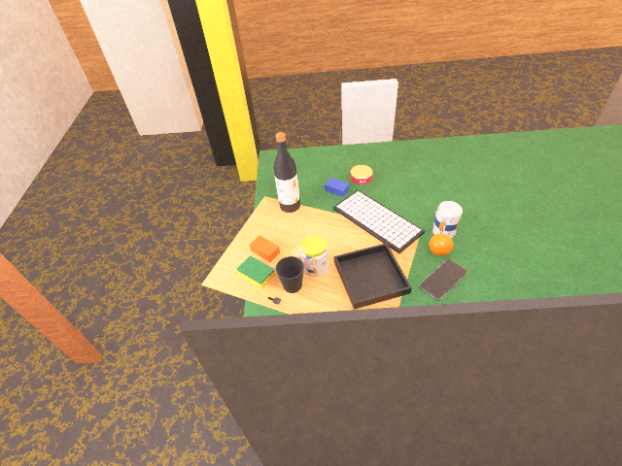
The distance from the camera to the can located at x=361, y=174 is 1.48 m.
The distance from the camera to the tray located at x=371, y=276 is 1.19 m.
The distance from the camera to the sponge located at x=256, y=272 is 1.19 m.
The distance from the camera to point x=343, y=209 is 1.38 m.
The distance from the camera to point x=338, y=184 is 1.45 m.
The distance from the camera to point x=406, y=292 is 1.13 m.
